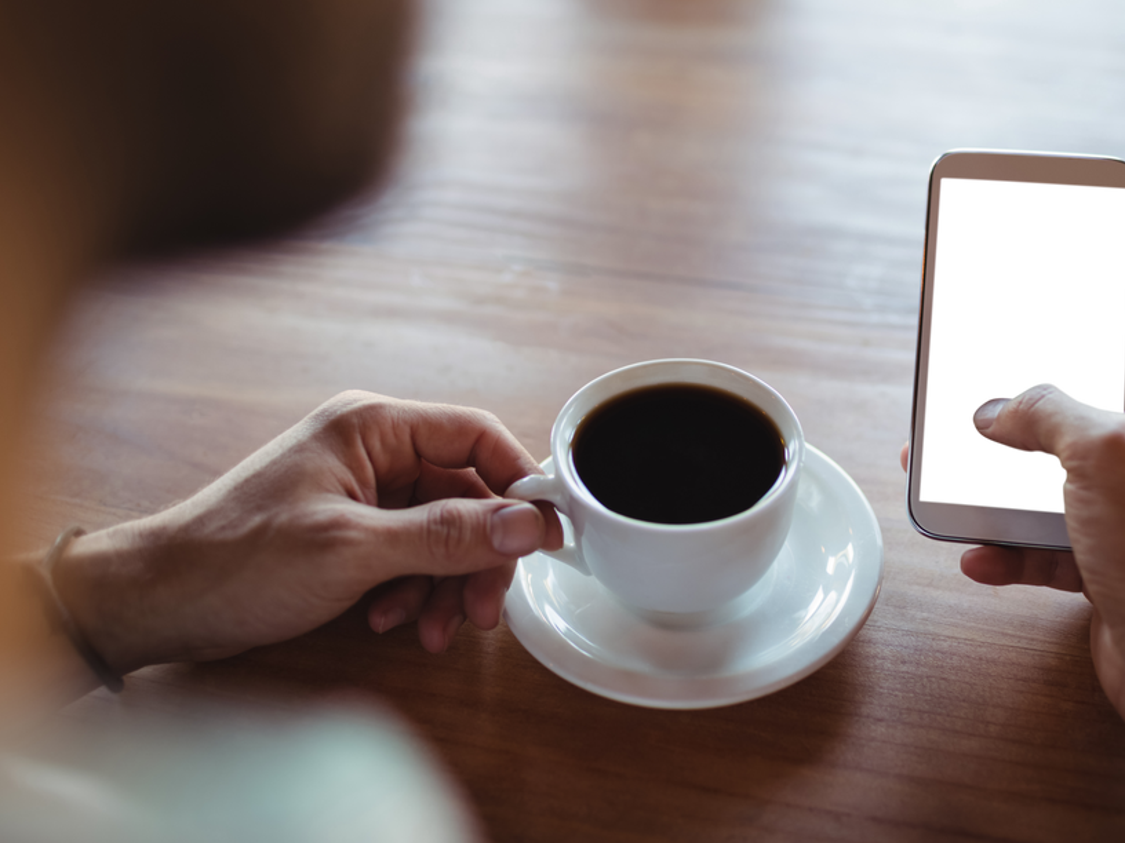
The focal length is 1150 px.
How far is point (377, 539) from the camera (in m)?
0.393
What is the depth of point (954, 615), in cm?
44.0
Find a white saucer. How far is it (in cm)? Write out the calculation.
Position in the image: (732, 646)
Edges: (532, 656), (881, 566)
Size in pixels = √((881 − 532)² + (656 − 566)²) = 360 px
True size ≈ 12.9 cm
Depth = focal length × true size ÷ size in pixels = 1150 × 12.9 ÷ 360 = 41.2 cm
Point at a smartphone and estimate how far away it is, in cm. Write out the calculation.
Position in the image: (1018, 325)
Edges: (968, 539), (1058, 156)
Size in pixels = √((1058 − 968)² + (539 − 156)²) = 393 px
True size ≈ 15.3 cm
Depth = focal length × true size ÷ size in pixels = 1150 × 15.3 ÷ 393 = 44.8 cm
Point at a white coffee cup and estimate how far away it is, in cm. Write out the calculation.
Position in the image: (663, 546)
Edges: (509, 489), (789, 522)
Size in pixels = √((789 − 509)² + (522 − 489)²) = 282 px
True size ≈ 9.6 cm
Depth = focal length × true size ÷ size in pixels = 1150 × 9.6 ÷ 282 = 39.1 cm
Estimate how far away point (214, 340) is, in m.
0.570
